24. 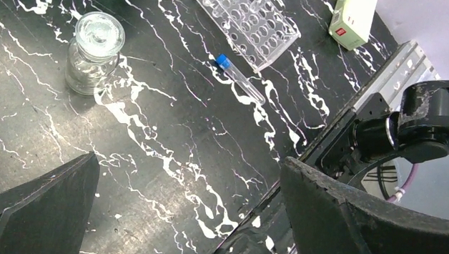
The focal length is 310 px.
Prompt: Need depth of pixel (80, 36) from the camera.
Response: Approximately 224 millimeters

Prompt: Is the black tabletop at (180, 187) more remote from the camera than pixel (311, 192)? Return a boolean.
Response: True

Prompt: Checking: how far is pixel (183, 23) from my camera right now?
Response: Approximately 384 millimeters

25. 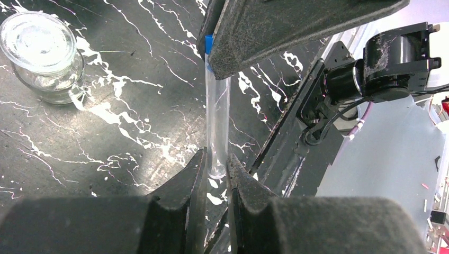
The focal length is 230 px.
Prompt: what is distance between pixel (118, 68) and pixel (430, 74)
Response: Approximately 366 millimeters

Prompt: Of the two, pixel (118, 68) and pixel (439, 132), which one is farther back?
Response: Pixel (439, 132)

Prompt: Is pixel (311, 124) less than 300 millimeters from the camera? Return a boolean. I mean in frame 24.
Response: False

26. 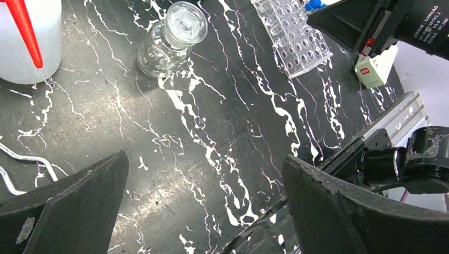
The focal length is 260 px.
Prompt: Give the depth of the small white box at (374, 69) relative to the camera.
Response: Approximately 491 millimeters

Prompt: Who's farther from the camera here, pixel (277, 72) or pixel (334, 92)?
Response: Pixel (334, 92)

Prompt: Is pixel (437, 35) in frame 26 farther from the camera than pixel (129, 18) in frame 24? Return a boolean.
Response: False

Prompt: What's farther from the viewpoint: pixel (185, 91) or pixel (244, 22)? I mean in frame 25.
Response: Pixel (185, 91)

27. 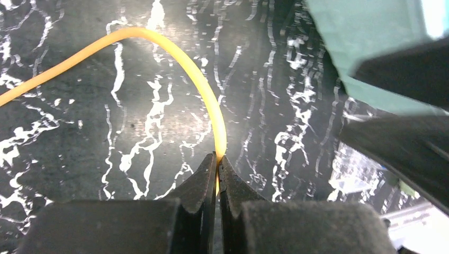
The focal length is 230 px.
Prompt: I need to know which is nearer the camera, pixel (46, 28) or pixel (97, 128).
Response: Pixel (46, 28)

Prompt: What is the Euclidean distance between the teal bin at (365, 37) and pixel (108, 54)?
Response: Approximately 270 millimeters

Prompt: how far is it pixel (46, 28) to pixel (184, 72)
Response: Approximately 129 millimeters

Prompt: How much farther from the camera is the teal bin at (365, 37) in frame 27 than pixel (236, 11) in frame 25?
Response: 158 millimeters

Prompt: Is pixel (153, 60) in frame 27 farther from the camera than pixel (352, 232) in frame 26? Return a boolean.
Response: True

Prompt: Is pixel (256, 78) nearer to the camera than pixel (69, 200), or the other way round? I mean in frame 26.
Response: Pixel (69, 200)

